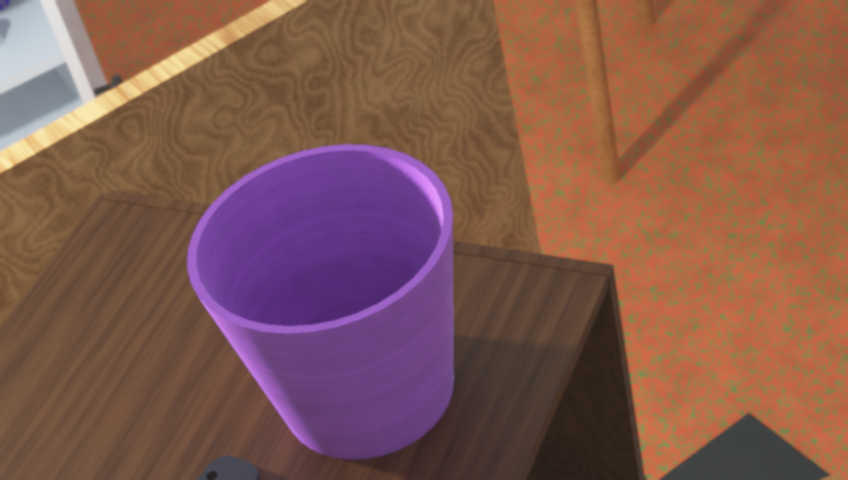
[request] For this image, determine the depth of the cup at (x=332, y=267). No need to be exact. Don't use digits.
[reply] fifty-seven centimetres
[request] Quick one: depth of the spot at pixel (x=705, y=411)? No need to be exact. Don't use digits.
[reply] two hundred two centimetres
[request] checking depth order, the spot at pixel (x=732, y=137) or the spot at pixel (x=170, y=444) nearer the camera?
[reply] the spot at pixel (x=170, y=444)
[request] How far does the spot at pixel (x=629, y=451) sit from the spot at pixel (x=705, y=411)? No need to be exact. Don't use digits.
[reply] one hundred thirty-nine centimetres
[request] How far away from the viewer does the spot at pixel (x=629, y=451) sit? No need to be exact. Don't use digits.
[reply] sixty-six centimetres
[request] Please report the distance between the lens and the spot at pixel (x=844, y=234). No need to be exact. Don't use digits.
[reply] two hundred twenty centimetres
